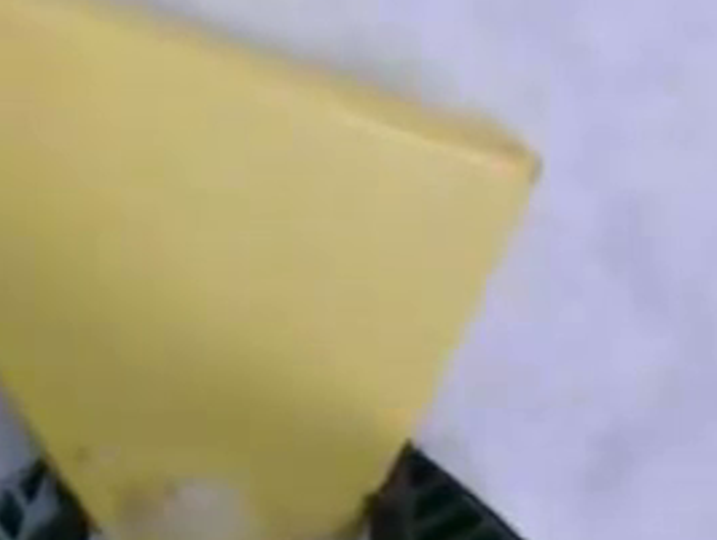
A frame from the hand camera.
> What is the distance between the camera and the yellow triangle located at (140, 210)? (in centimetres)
Approx. 9.7 centimeters.
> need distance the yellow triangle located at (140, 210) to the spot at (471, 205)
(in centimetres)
Approx. 2.7 centimeters.
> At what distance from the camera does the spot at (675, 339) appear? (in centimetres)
Approx. 11.4 centimeters.
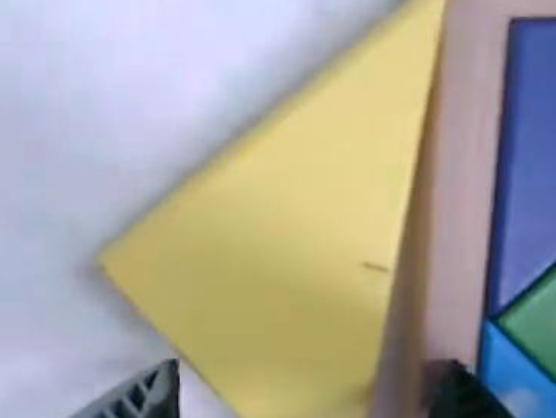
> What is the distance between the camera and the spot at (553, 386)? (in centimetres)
Approx. 12.9 centimeters.
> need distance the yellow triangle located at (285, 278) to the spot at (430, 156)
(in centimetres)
Approx. 3.1 centimeters.
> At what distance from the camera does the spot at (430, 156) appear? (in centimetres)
Approx. 11.7 centimeters.
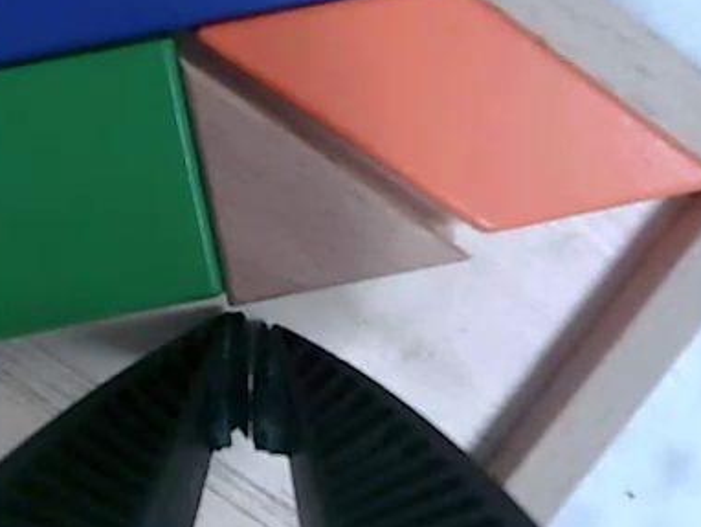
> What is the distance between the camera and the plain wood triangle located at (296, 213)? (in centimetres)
Approx. 11.2 centimeters.
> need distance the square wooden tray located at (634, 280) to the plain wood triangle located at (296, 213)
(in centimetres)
Approx. 5.4 centimeters.
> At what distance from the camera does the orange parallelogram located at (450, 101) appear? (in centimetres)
Approx. 11.3 centimeters.
